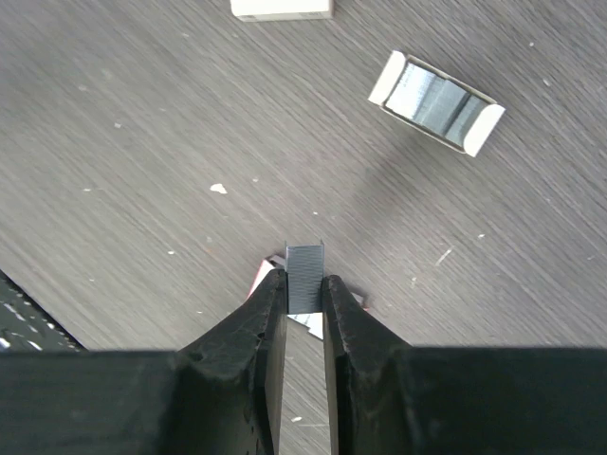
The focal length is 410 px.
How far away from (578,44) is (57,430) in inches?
10.39

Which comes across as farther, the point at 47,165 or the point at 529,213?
the point at 47,165

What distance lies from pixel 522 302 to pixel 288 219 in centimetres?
15.6

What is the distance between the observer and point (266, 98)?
0.833ft

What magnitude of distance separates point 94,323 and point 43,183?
0.117m

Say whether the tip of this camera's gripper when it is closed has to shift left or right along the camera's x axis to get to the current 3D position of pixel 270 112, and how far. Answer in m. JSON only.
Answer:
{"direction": "left", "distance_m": 0.021}

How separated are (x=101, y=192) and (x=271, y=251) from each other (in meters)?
0.133

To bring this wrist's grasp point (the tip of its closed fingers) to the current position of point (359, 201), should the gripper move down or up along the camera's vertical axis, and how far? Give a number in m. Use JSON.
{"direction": "up", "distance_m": 0.036}

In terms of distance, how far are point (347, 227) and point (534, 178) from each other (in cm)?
11.2

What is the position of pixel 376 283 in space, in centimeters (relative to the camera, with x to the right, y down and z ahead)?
(4.8, 3.7, 26.9)

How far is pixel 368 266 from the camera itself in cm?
26.7

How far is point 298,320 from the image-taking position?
287mm

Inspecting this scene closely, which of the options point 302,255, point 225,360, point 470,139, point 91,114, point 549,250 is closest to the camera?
point 225,360

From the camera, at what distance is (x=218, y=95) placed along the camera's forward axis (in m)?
0.261

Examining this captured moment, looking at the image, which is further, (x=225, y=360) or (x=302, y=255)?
(x=302, y=255)

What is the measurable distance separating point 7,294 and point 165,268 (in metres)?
0.157

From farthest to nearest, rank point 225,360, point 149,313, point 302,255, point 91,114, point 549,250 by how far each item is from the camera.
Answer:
point 149,313, point 91,114, point 549,250, point 302,255, point 225,360

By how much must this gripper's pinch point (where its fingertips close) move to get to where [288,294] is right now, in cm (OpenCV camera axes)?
(-0.6, 0.4, -0.5)

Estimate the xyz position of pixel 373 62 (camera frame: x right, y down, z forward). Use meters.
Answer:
(0.040, -0.095, 0.234)

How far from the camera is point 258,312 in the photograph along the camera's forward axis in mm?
102

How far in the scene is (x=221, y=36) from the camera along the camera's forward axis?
25.0cm

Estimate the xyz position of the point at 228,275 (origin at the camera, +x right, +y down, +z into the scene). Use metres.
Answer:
(-0.054, 0.034, 0.294)

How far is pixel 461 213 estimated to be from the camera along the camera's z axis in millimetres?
245

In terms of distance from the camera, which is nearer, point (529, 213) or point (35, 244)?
point (529, 213)

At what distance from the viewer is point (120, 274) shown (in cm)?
31.5

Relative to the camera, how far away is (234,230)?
28.3 centimetres

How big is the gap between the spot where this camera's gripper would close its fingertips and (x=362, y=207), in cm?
11.9
